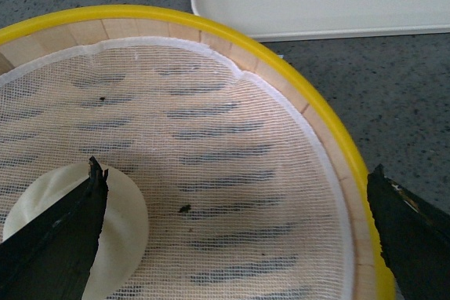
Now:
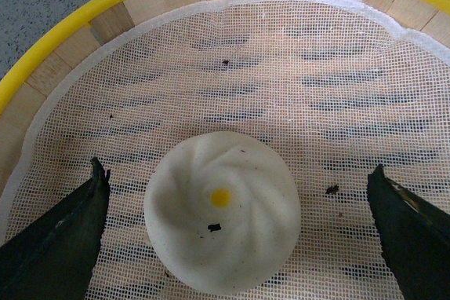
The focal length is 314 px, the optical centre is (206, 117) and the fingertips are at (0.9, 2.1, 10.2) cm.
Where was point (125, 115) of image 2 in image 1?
[5, 149]
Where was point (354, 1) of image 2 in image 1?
[204, 47]
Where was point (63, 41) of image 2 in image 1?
out of view
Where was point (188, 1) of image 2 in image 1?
[65, 46]
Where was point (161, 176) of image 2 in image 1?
[23, 206]
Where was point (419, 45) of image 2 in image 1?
[256, 84]
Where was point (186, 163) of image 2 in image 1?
[40, 194]
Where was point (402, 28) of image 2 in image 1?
[240, 70]
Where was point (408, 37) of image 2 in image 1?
[247, 77]
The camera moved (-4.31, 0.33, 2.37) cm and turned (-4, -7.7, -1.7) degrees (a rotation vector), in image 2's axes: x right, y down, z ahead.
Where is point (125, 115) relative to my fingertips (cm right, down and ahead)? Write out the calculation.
Match in image 1: (5, 149)
Lens distortion: small
Corrected for the turn = (5, 149) rotated by (4, 7.7, 1.7) degrees = (60, 121)
Disparity in x = 60 - 125 = -65 px
Pixels from centre = 60 - 206 = -146 px
Depth = (focal length × move right - pixels from centre × move ahead) / disparity = (314 × (-4.31) - (-146) × 2.37) / (-65) = (-1353.34 - (-346.02)) / (-65) = -1007.32 / (-65) = 15.5 cm
Right of the camera = (x - centre x) × depth / focal length = (125 - 206) × 15.5 / 314 = -4.0 cm
Down from the camera = (y - centre y) × depth / focal length = (115 - 117) × 15.5 / 314 = -0.1 cm
Offset = (right, down, depth) - fingertips = (-4.0, -0.1, 15.5) - (0.9, 2.1, 10.2) = (-4.9, -2.2, 5.3) cm
Between the fingers? no
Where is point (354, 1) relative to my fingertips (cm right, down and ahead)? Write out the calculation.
Match in image 1: (204, 47)
Lens distortion: small
Corrected for the turn = (204, 47) rotated by (4, 7.7, 1.7) degrees = (249, 23)
Disparity in x = 249 - 354 = -105 px
Pixels from centre = 249 - 206 = 43 px
Depth = (focal length × move right - pixels from centre × move ahead) / disparity = (314 × (-4.31) - 43 × 2.37) / (-105) = (-1353.34 - 101.91) / (-105) = -1455.25 / (-105) = 13.9 cm
Right of the camera = (x - centre x) × depth / focal length = (354 - 206) × 13.9 / 314 = 6.6 cm
Down from the camera = (y - centre y) × depth / focal length = (1 - 117) × 13.9 / 314 = -5.1 cm
Offset = (right, down, depth) - fingertips = (6.6, -5.1, 13.9) - (0.9, 2.1, 10.2) = (5.7, -7.2, 3.7) cm
Between the fingers? no
